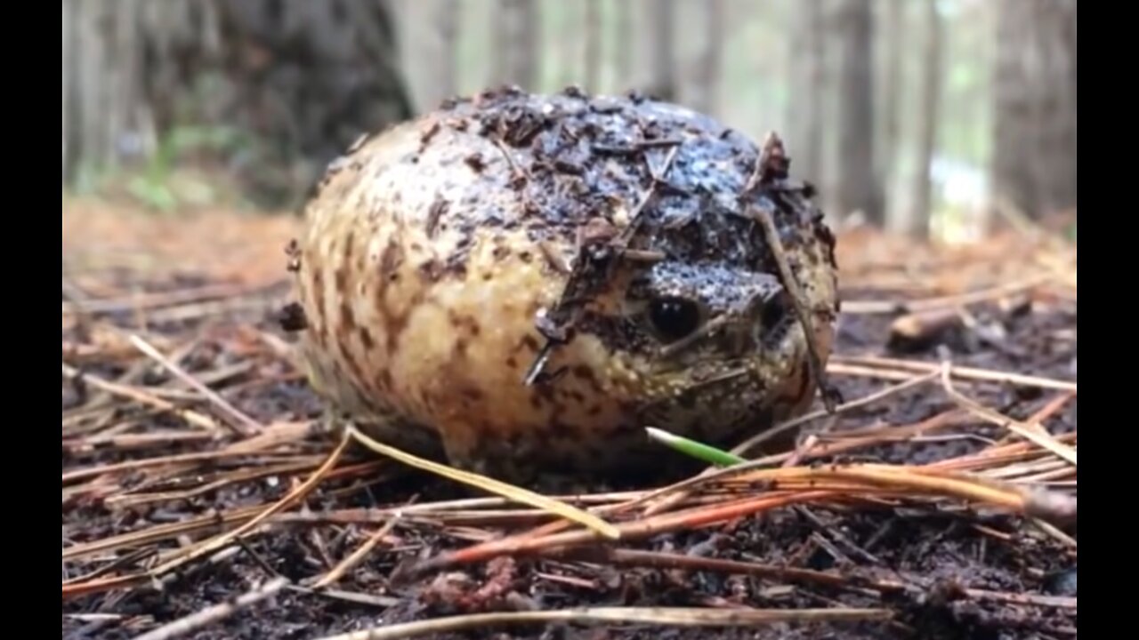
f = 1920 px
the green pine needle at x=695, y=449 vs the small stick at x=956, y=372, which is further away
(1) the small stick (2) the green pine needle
(1)
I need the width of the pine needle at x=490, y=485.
0.1 centimetres
